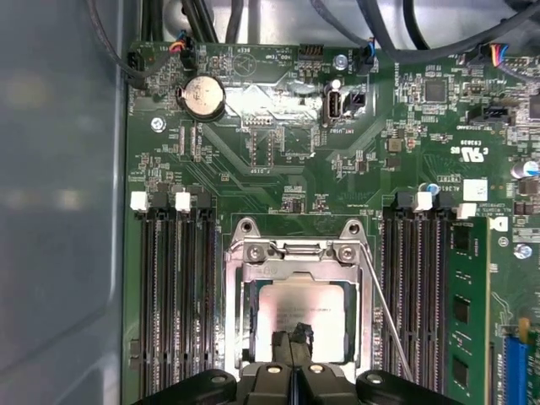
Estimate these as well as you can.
Suppose a sheet of paper hides the photo's right half. Would most of the thin metal lever be hidden?
Answer:
yes
Which side should I shove the thin metal lever from, right or left, so it slides out of the frame across the more distant side edge?
Answer:
right
